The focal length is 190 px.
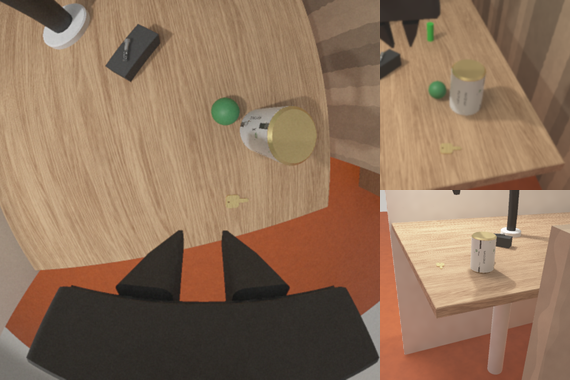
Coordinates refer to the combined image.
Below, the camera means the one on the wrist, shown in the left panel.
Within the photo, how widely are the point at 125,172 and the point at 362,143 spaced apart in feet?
2.52

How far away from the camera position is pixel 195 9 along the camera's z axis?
22.3 centimetres

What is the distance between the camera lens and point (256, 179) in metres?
0.33

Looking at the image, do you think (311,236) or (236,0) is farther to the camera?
(311,236)

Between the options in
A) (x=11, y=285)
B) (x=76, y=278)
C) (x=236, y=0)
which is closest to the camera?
(x=236, y=0)

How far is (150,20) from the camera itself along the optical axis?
22.6 cm

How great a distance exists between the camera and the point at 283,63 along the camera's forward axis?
0.26 m

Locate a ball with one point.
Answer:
(225,111)

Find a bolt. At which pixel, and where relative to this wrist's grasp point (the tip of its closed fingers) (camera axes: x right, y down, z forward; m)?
(126, 49), offset (-0.099, -0.221, 0.079)

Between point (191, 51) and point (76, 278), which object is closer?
point (191, 51)

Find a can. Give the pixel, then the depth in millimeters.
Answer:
(280, 134), 197 millimeters

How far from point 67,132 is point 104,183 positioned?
11.3 centimetres

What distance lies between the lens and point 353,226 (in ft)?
4.84

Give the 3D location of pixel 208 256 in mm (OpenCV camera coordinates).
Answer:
(136, 500, 1405)

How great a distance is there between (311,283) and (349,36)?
2.23 m

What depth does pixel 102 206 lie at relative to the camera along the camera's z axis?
329 millimetres

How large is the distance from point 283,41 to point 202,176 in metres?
0.29

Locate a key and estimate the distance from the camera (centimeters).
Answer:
(234, 201), 34.0 centimeters

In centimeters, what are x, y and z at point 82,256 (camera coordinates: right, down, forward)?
(-23.6, 14.2, 36.3)

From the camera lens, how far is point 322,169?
33.5 centimetres

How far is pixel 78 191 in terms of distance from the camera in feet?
1.04
